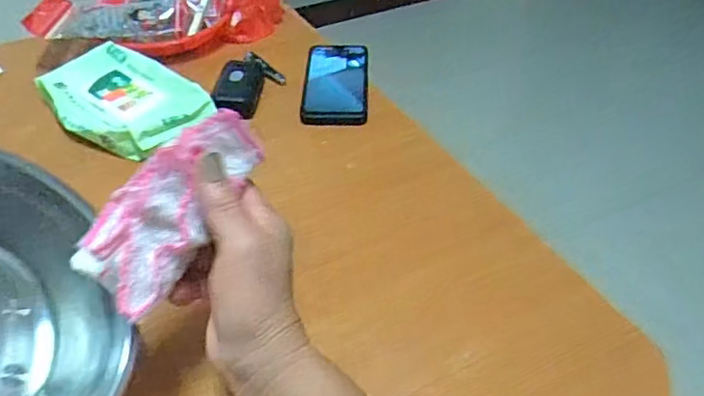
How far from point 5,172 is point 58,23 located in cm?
43.4

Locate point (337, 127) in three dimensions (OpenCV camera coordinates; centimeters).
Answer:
(-1.7, -8.0, 67.0)

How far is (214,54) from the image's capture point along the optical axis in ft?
2.649

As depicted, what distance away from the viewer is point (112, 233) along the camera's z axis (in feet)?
1.096

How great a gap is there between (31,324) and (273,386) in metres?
0.191

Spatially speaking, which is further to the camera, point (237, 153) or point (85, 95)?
point (85, 95)

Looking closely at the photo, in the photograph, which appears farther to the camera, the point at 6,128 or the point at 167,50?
the point at 167,50

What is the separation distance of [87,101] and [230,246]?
1.423 feet

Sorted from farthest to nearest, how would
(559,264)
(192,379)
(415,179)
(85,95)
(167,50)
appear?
(167,50) → (85,95) → (415,179) → (559,264) → (192,379)

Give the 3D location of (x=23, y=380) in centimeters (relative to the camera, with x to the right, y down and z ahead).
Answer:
(-20.9, 11.6, 38.1)

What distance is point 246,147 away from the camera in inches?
14.37

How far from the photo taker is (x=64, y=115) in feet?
2.152

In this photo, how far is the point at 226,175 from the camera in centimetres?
35.7

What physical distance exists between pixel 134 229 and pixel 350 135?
34.9 centimetres

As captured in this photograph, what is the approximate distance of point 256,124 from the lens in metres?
0.674

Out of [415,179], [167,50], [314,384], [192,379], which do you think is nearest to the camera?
[314,384]

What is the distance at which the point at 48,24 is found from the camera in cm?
73.4

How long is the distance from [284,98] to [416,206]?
0.236m

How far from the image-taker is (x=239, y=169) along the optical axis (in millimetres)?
365

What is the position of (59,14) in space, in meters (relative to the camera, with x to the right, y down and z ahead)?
(-0.373, -0.233, 0.761)

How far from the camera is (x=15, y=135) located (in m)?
0.675

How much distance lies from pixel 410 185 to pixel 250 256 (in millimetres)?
280

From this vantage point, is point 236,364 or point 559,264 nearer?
point 236,364
